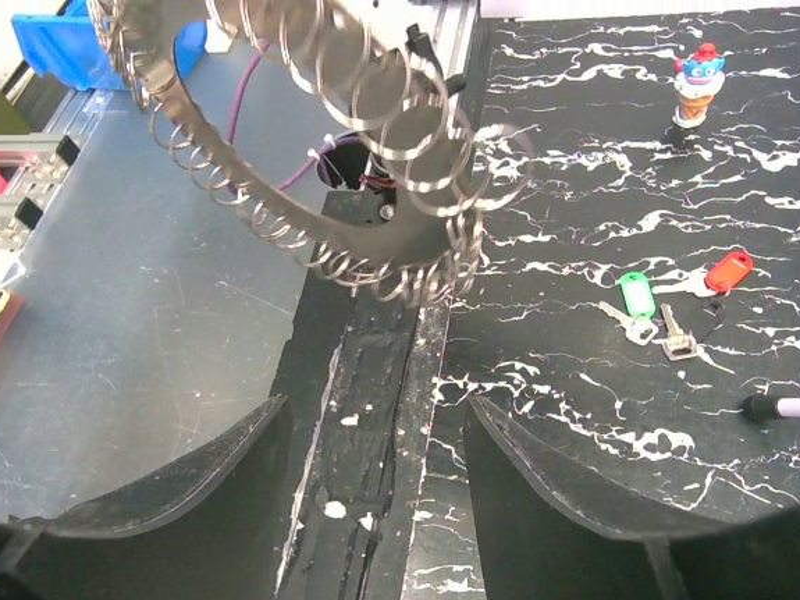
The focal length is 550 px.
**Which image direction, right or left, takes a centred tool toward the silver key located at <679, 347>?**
right

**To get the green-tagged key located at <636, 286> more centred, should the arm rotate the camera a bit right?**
yes

